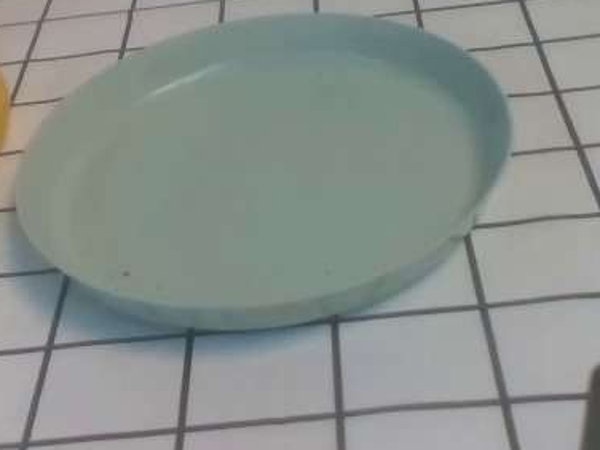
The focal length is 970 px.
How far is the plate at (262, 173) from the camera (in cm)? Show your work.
Real size: about 19.1 cm
Edge pixels: (19, 213), (509, 132)
Size in pixels = sqrt((509 - 19)^2 + (213 - 132)^2) = 497 px
Depth = focal length * real size / size in pixels = 970 * 19.1 / 497 = 37.3 cm
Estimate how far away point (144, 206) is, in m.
0.39
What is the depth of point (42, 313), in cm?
35.7
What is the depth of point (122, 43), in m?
0.50
